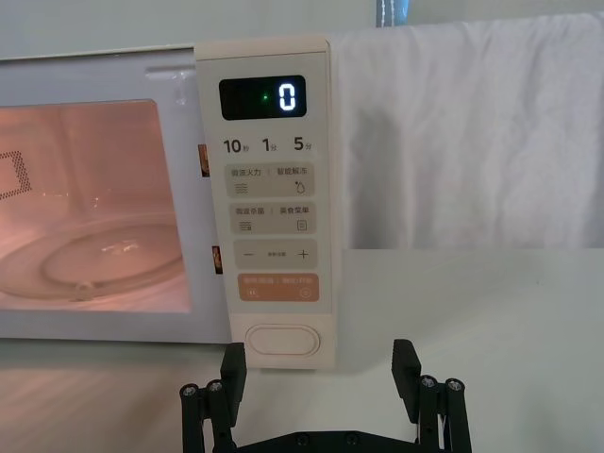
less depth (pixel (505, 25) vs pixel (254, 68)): pixel (254, 68)
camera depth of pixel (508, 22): 498 millimeters
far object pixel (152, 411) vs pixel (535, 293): pixel (535, 293)
